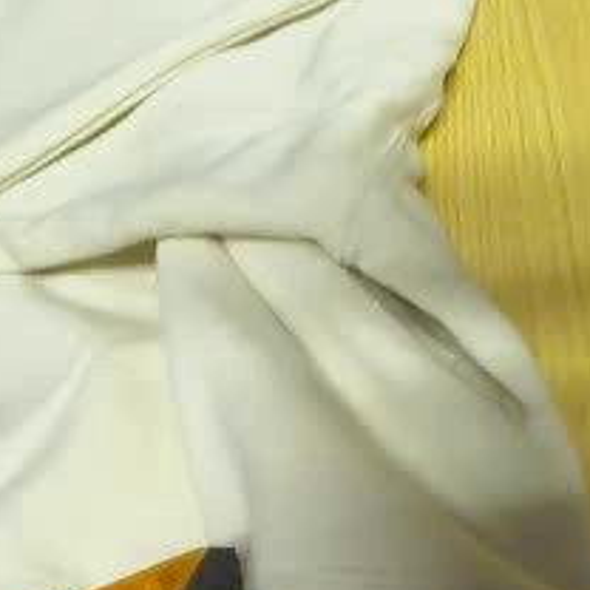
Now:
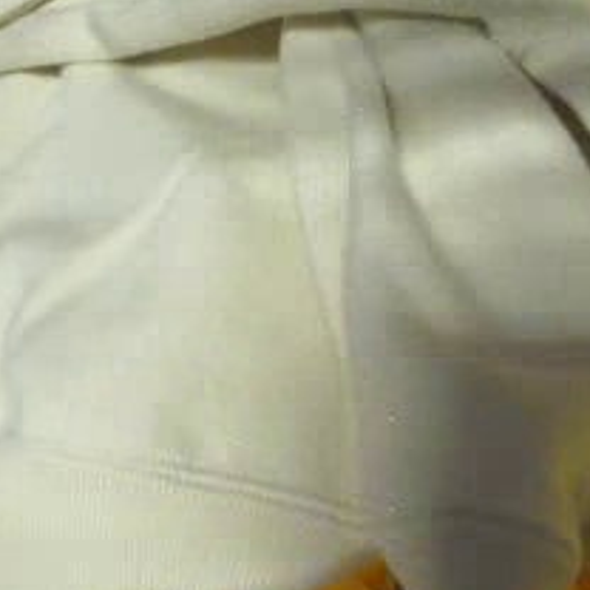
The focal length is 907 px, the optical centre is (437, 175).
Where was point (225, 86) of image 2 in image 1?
[115, 292]
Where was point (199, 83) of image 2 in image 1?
[94, 291]
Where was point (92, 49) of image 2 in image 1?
[3, 262]
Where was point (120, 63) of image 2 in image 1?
[27, 274]
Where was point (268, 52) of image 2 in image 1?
[147, 264]
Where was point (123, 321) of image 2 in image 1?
[41, 504]
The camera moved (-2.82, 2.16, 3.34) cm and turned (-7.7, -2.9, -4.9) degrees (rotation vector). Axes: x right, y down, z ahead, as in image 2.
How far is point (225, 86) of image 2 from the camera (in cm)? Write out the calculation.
Match in image 1: (115, 292)
Lens distortion: too large to triangulate
Depth by eye ≈ 20.9 cm
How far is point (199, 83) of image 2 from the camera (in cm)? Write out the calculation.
Match in image 1: (94, 291)
Lens distortion: too large to triangulate
Depth by eye ≈ 21.0 cm
